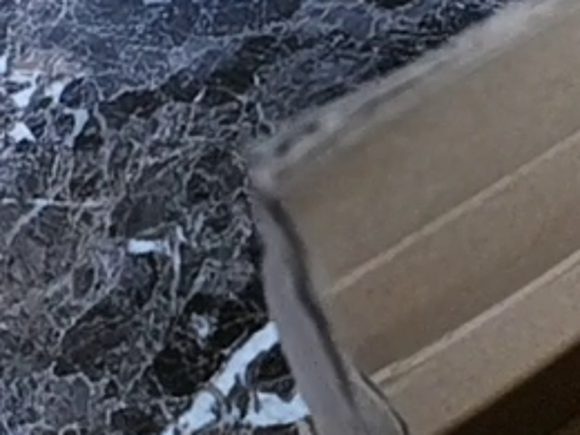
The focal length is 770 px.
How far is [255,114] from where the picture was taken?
8.55 inches

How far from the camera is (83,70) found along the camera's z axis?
0.710ft

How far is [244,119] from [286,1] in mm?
41

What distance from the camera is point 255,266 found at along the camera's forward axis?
0.675ft

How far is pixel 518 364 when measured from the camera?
175 mm

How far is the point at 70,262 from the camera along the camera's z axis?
202 millimetres

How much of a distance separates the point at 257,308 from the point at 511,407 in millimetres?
70

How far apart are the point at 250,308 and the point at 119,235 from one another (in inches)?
1.59

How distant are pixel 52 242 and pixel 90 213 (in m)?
0.01

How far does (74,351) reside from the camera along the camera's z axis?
0.20 meters

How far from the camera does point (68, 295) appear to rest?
20.0 cm

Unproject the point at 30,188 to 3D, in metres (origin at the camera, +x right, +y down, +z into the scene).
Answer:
(-0.073, -0.006, 0.206)

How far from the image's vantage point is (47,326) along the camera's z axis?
197 mm

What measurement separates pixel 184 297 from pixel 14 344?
0.157 ft

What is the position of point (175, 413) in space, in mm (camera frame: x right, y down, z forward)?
(-30, 51, 194)

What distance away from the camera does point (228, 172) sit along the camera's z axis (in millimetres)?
212

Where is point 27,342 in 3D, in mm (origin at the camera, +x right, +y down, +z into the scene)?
(-70, 34, 195)
